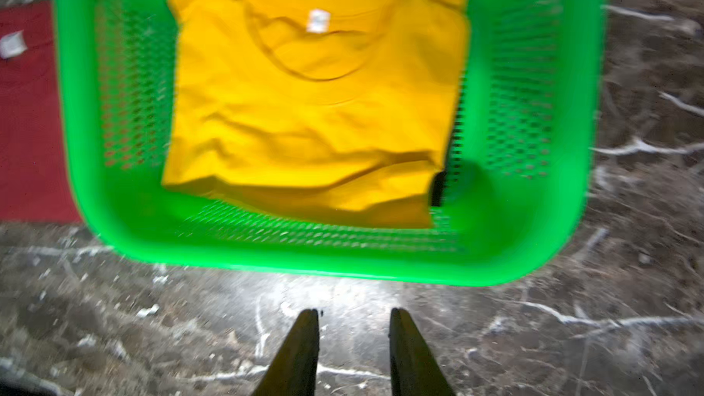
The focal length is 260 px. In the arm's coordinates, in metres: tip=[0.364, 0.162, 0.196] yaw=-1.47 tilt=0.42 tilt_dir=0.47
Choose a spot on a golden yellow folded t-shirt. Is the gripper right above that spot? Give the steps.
Golden yellow folded t-shirt: at (312, 105)
Going straight down, the gripper lands at: (374, 224)
Error right in the picture ≈ -0.054 m
Error up in the picture ≈ 0.090 m
Picture right, in the arm's axes = (cos(yaw), sin(yaw)) = (cos(-1.47), sin(-1.47)) = (0.101, -0.995)
Picture up, in the arm's axes = (-sin(yaw), cos(yaw)) = (0.995, 0.101)
Move = error right × picture right + error up × picture up = -0.054 × (0.101, -0.995) + 0.090 × (0.995, 0.101) = (0.084, 0.063) m
New position = tip + move = (0.364, 0.162) + (0.084, 0.063) = (0.448, 0.225) m
Length of the move = √(0.084² + 0.063²) = 0.105 m
Lined up (within 0.02 m)? 0.105 ≥ 0.02, so no
